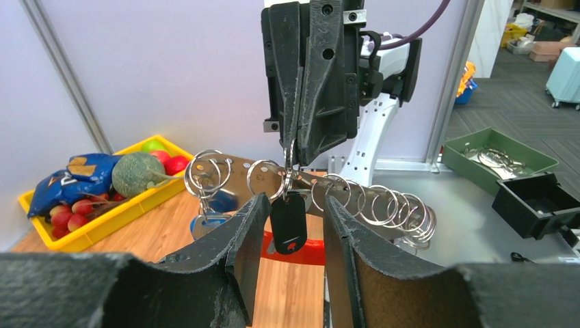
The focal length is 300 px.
- Of the black-headed key at (288, 210) and the black box at (536, 193), which is a longer way from the camera?
- the black box
- Does a 9 mm opening suffice to grasp the black-headed key at (288, 210) across its width? Yes or no?
- no
- From where this photo was taken, how far away is the green tray at (488, 138)?
- roughly 879 mm
